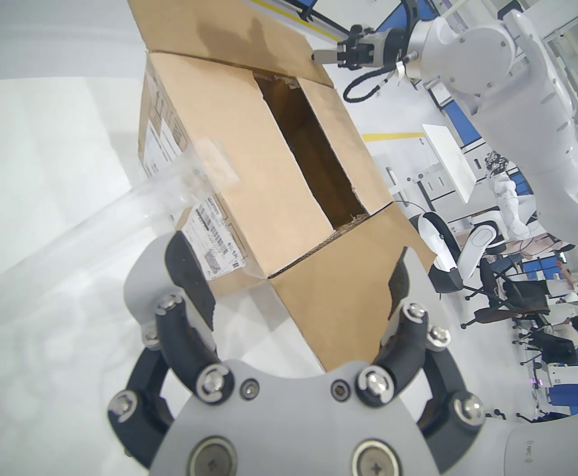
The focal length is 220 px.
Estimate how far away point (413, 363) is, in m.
0.07
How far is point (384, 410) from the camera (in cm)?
5.3
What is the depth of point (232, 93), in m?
0.23
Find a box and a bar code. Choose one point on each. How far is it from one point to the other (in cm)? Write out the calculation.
Box: at (233, 83), depth ≈ 23.4 cm
Bar code: at (209, 257), depth ≈ 25.0 cm
Gap in the image plane ≈ 19.7 cm
Depth gap = 25.0 - 23.4 = 1.6 cm
Total distance = sqrt(gap in the image plane^2 + depth gap^2) = sqrt(19.7^2 + 1.6^2) = 19.8 cm
